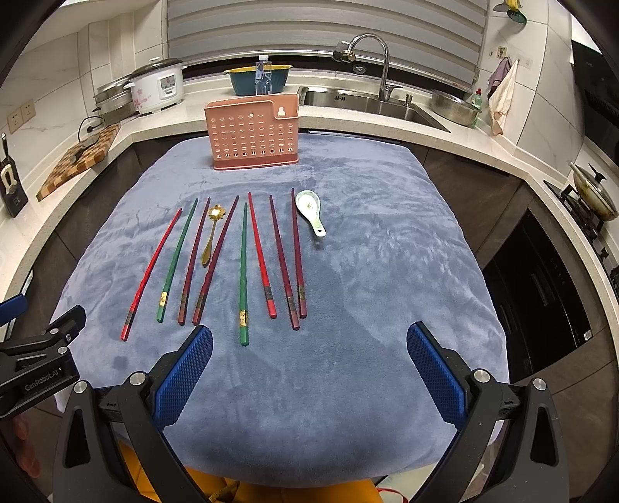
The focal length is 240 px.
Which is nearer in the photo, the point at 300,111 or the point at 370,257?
the point at 370,257

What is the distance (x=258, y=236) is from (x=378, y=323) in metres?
0.200

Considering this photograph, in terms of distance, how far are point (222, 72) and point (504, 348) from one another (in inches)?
59.80

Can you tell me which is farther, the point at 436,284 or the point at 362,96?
the point at 362,96

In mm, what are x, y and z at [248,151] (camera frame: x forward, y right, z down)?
(445, -128, -222)

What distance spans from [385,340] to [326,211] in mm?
218

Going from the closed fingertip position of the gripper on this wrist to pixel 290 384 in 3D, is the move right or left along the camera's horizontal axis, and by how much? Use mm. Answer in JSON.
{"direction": "left", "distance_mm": 22}

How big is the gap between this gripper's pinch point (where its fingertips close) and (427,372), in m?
0.066

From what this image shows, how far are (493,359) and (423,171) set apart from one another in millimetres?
463

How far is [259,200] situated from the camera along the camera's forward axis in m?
0.392

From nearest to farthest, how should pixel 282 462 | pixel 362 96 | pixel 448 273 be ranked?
pixel 282 462, pixel 448 273, pixel 362 96

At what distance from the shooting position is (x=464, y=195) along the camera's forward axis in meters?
0.775

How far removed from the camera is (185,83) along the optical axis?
0.900 metres

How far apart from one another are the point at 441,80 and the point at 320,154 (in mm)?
1060

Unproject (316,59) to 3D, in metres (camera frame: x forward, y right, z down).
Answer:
(0.904, 0.028, -1.026)

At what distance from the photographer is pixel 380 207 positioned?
38.8cm

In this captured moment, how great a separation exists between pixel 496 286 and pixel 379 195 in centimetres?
94.7

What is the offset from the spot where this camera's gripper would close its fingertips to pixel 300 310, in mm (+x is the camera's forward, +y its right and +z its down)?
(134, -13, 20)

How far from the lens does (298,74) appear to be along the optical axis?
917 mm

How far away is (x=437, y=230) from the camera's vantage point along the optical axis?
0.362 meters

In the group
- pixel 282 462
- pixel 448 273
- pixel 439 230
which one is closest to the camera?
pixel 282 462

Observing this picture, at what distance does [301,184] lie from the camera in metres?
0.423

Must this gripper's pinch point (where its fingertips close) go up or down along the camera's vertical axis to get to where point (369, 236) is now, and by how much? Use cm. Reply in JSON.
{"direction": "up", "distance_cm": 7.0}

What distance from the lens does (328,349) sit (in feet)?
0.784

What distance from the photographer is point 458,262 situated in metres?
0.319

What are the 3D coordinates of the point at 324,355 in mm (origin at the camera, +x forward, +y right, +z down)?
(235, 14, 99)

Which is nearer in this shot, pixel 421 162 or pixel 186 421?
pixel 186 421
